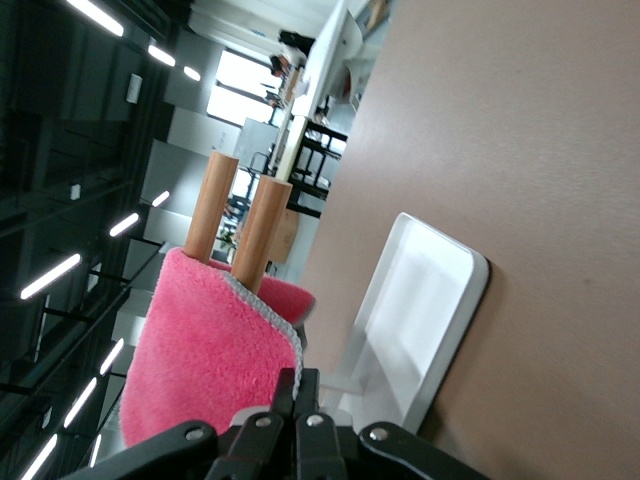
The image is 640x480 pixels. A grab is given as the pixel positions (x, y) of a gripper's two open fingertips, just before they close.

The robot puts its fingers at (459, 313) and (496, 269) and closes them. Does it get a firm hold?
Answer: No

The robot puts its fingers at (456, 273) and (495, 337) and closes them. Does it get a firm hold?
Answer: Yes

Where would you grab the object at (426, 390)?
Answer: [[444, 318], [473, 355]]

